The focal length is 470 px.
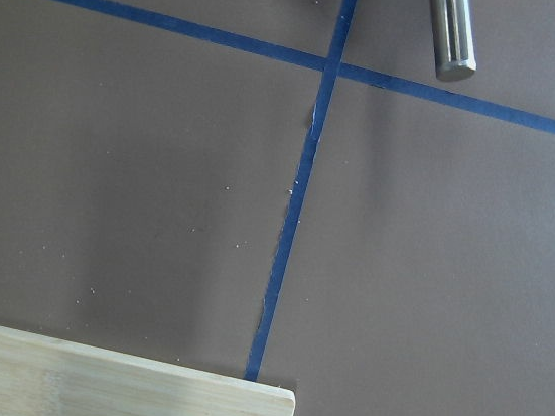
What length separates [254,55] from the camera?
0.341m

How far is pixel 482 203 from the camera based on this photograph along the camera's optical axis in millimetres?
347

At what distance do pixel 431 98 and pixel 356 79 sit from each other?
0.058 meters

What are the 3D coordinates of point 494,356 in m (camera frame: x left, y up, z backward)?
(-0.166, -0.113, -0.352)

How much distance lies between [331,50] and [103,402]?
0.997 ft

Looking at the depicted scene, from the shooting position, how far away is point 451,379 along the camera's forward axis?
352mm

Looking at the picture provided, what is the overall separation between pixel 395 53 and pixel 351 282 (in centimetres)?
17.2

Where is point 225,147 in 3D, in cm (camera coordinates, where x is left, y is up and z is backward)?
(3.8, 4.4, -34.4)

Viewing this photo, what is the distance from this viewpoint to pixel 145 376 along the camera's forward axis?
33.6 cm

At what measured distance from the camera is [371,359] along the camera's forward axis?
0.351 m

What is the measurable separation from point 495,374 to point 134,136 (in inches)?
12.81

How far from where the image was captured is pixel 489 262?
0.349 metres

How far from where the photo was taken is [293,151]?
0.344 meters

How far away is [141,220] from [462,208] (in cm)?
23.9

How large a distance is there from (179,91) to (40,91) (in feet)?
0.329

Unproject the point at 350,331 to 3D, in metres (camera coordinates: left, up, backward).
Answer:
(-0.055, -0.094, -0.350)

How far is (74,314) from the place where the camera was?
34.7 centimetres

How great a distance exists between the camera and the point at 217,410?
33.8cm
